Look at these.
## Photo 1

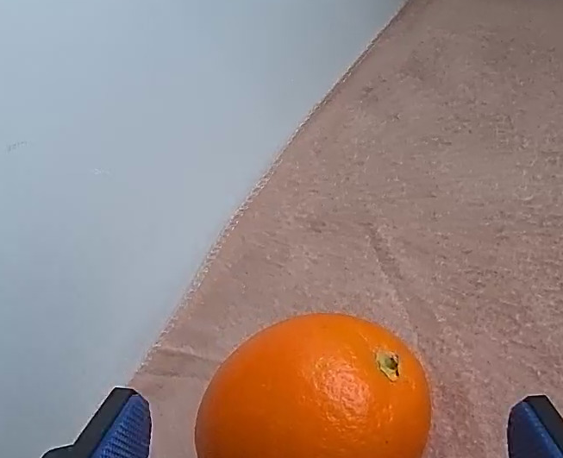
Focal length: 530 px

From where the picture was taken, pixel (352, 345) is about 5.3 in away.
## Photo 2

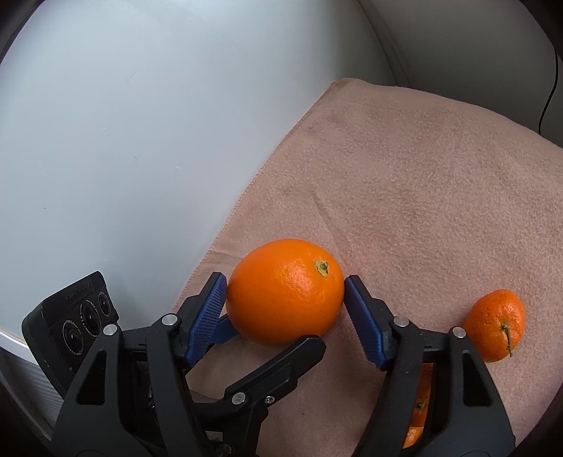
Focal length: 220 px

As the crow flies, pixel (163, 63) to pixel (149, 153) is 2.9 in.
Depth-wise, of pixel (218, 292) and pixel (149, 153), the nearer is pixel (218, 292).
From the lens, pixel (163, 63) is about 4.5 in away.
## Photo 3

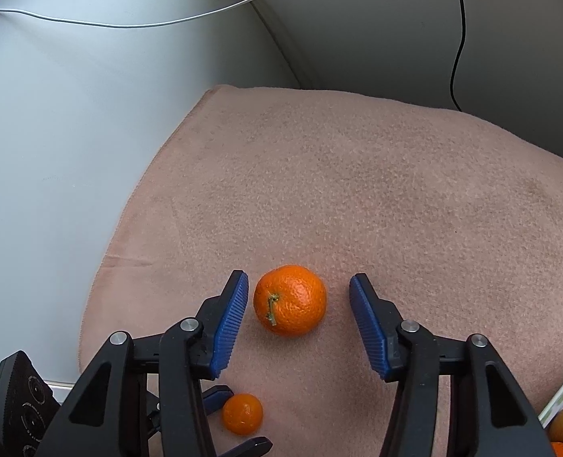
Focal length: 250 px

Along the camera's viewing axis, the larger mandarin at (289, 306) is 4.3 in out.
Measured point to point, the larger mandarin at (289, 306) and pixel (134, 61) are 10.8 in apart.
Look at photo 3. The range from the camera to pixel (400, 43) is 7.7 in.
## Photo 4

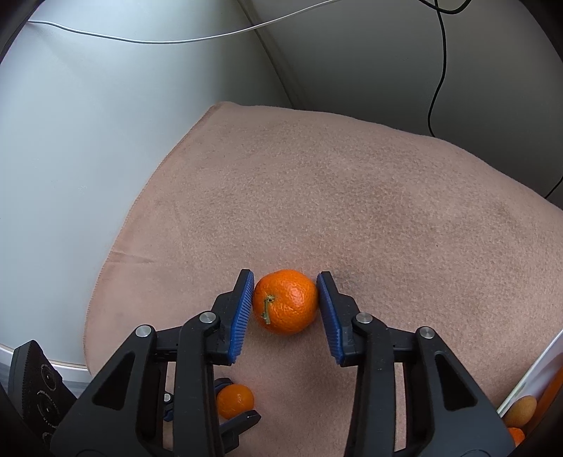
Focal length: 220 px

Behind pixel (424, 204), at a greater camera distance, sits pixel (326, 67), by 5.6 in.
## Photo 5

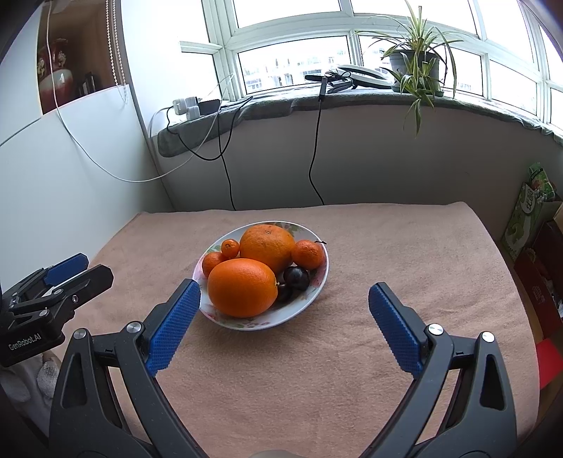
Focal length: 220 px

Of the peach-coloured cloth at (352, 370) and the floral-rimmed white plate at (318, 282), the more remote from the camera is the floral-rimmed white plate.
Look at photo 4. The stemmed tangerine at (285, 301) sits 3.9 in from the camera.
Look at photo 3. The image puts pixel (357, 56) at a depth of 9.9 in.
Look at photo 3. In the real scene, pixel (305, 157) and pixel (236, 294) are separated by 4.1 in, point to point.
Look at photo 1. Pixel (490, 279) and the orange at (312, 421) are 3.2 in apart.
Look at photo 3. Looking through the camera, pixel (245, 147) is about 7.7 in away.
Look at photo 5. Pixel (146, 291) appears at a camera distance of 11.7 in.
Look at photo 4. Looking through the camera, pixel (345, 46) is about 8.0 in away.
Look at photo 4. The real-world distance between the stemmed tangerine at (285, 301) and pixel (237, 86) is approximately 12.3 in.
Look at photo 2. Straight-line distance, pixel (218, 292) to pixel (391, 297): 3.8 in.
